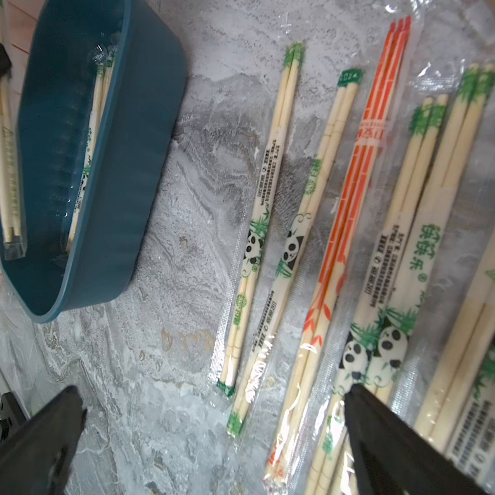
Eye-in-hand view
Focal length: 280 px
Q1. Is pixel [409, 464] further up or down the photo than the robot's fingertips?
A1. Down

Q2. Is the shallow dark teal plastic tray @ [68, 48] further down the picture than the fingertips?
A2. No

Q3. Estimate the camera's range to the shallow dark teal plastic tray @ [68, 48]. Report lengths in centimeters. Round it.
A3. 26 centimetres

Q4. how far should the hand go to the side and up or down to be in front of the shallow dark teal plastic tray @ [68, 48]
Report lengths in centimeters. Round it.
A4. Left: 14 centimetres, up: 13 centimetres

